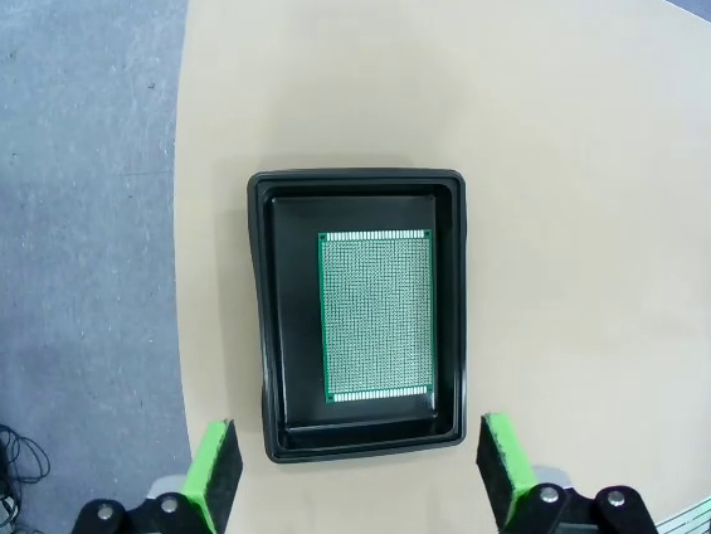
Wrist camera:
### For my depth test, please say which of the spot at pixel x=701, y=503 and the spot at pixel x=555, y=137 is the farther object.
The spot at pixel x=701, y=503.

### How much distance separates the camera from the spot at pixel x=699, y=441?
387 millimetres.

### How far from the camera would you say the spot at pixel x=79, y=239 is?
1093 millimetres.

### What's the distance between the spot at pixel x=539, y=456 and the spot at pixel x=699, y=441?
242 millimetres.

